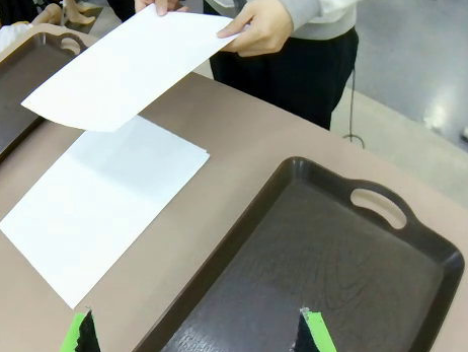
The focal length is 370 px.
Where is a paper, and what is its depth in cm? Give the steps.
Location: (113, 181)
Edges: (34, 267), (161, 127)
Apparent size = √((161 - 34)² + (267 - 127)²) = 189 px
Real size ≈ 29.5 cm
Distance from the camera = focal length · real size / apparent size = 370 · 29.5 / 189 = 57.8 cm
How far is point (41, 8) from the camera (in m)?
2.396
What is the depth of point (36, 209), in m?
0.547
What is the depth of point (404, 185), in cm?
46.8
